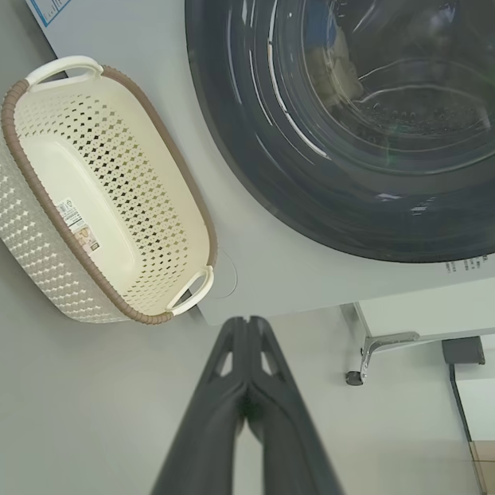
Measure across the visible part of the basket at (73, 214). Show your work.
Physical span ≈ 25.3 cm
Endpoints: (12, 254), (176, 148)
Span in the image = √((176 − 12)² + (254 − 148)²) = 195 px
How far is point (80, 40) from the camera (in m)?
0.518
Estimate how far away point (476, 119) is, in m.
0.411
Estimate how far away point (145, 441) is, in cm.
55.8
